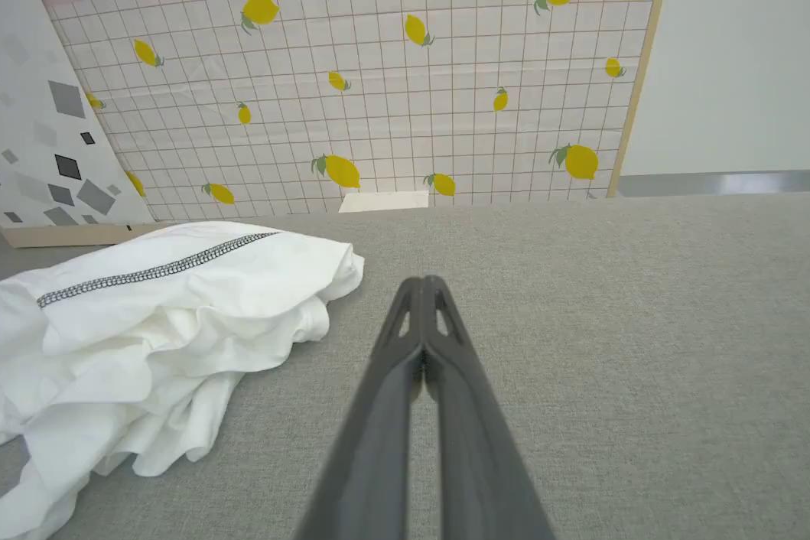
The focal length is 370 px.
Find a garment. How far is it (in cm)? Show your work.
Location: (134, 327)
Edges: (65, 262), (173, 461)
Apparent size = sqrt((173 - 65)^2 + (461 - 262)^2) = 226 px
Physical size: about 13.4 cm
Depth = focal length * physical size / apparent size = 370 * 13.4 / 226 = 21.9 cm
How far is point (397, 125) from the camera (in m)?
0.857
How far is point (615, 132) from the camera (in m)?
0.843
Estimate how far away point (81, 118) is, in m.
0.857
